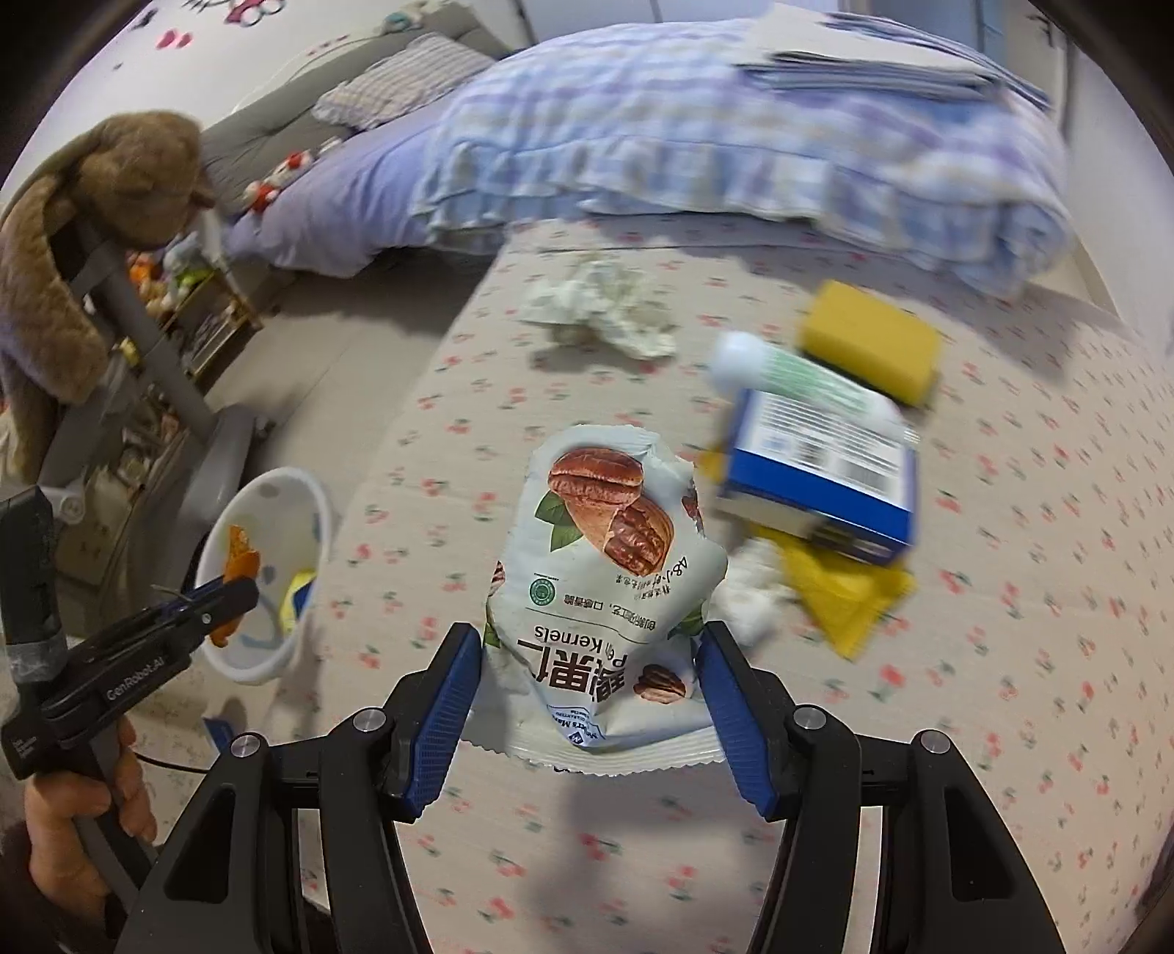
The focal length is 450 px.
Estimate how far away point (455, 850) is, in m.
0.17
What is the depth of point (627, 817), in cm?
16.9
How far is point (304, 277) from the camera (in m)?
1.32
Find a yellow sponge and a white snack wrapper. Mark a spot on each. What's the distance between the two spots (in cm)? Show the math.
Yellow sponge: at (853, 332), depth ≈ 21.8 cm
White snack wrapper: at (609, 571), depth ≈ 10.5 cm
Difference across the image ≈ 19.2 cm
Depth difference = 21.8 − 10.5 = 11.3 cm
Distance = √(difference across the image² + depth difference²) = √(19.2² + 11.3²) = 22.3 cm
